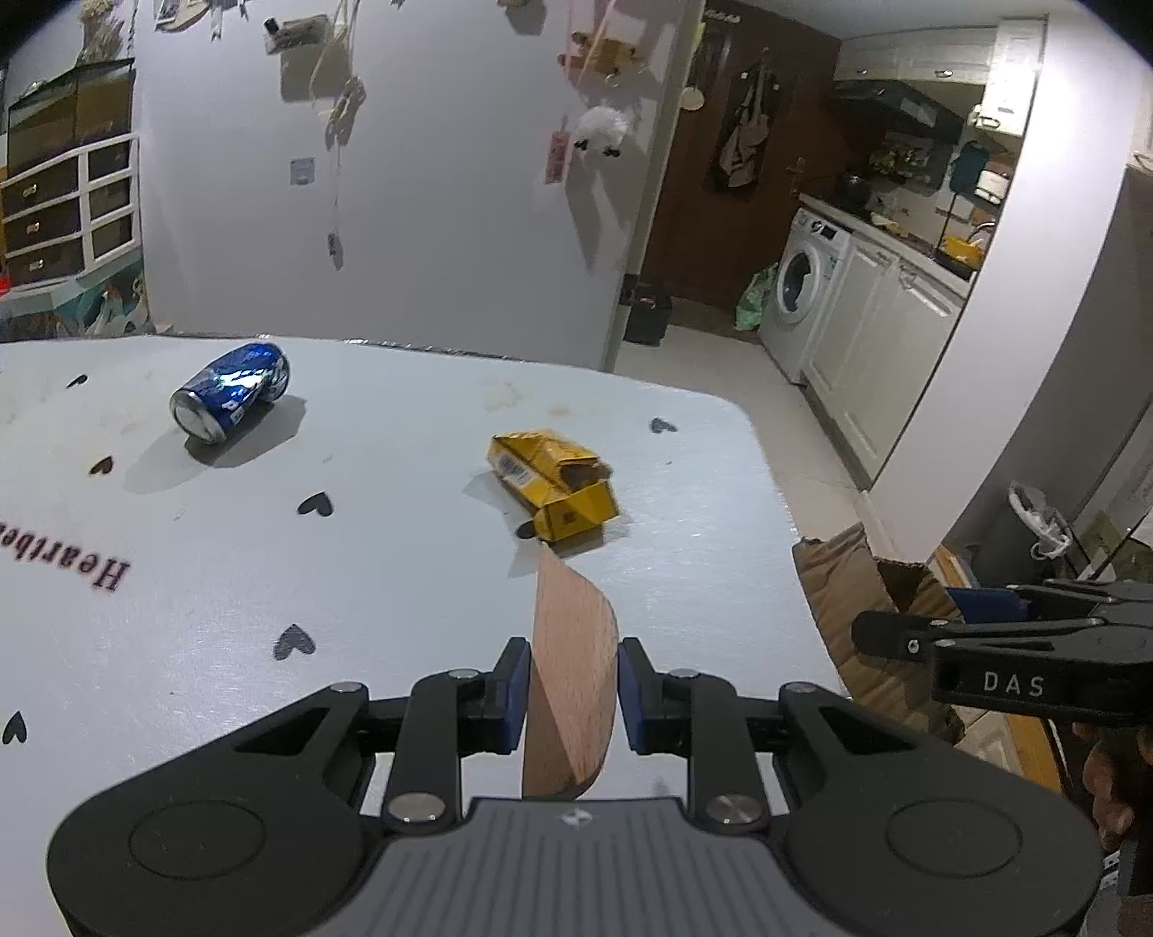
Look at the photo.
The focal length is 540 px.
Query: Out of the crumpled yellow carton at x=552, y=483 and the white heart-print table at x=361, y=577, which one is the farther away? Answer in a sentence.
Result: In this photo, of the crumpled yellow carton at x=552, y=483 and the white heart-print table at x=361, y=577, the more distant one is the crumpled yellow carton.
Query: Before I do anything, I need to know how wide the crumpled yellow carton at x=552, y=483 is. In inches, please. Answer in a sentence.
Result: In reality, the crumpled yellow carton at x=552, y=483 is 2.5 inches wide.
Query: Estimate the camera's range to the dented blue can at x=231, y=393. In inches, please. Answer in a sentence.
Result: The range from the camera to the dented blue can at x=231, y=393 is 14.0 inches.
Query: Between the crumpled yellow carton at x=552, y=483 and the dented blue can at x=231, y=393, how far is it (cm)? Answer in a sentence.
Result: The distance of the dented blue can at x=231, y=393 from the crumpled yellow carton at x=552, y=483 is about 26.8 centimetres.
